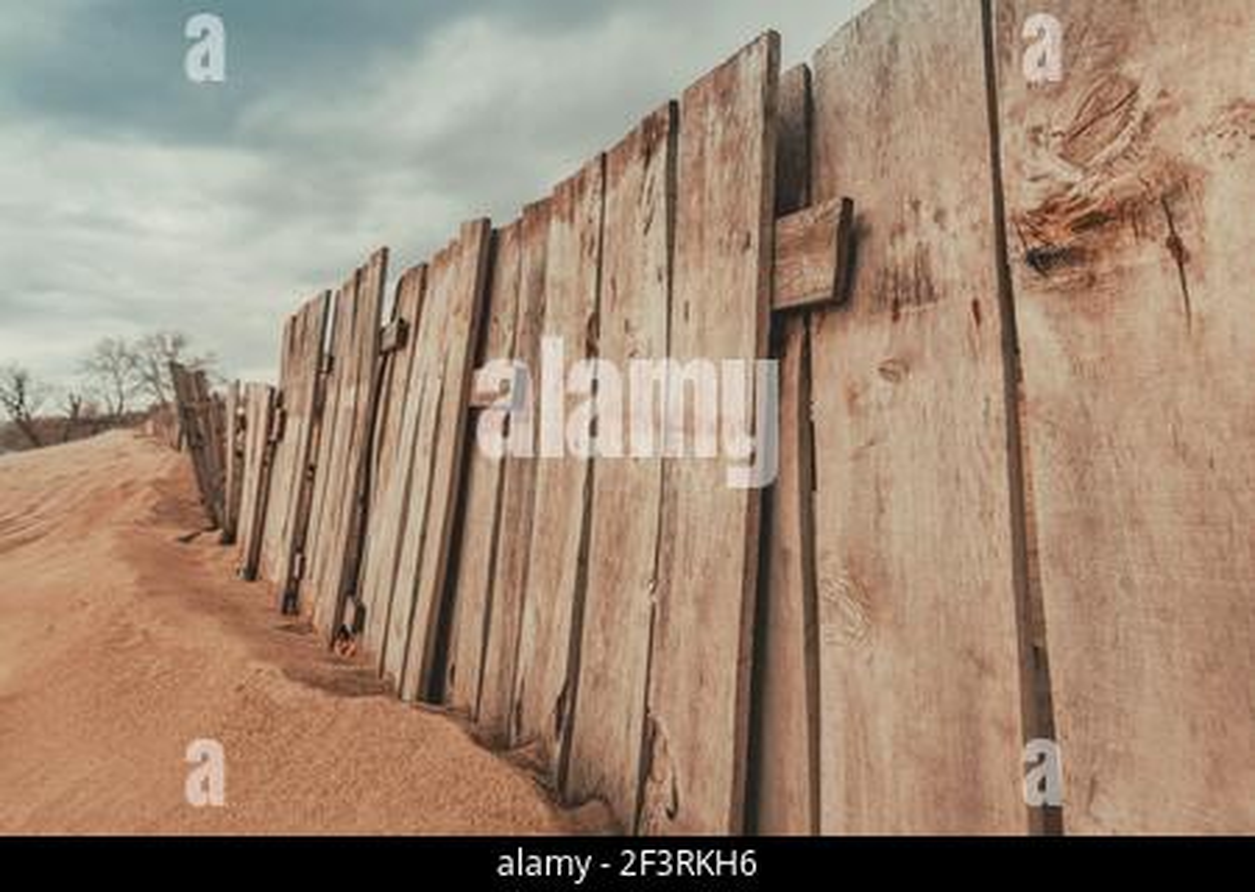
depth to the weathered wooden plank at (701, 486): 2.01 meters.
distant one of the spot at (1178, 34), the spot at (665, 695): The spot at (665, 695).
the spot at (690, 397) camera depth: 2.08 meters.
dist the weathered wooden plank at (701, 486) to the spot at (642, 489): 0.22 meters.
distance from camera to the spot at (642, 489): 2.19 meters.
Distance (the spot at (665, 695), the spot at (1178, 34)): 1.51 meters.
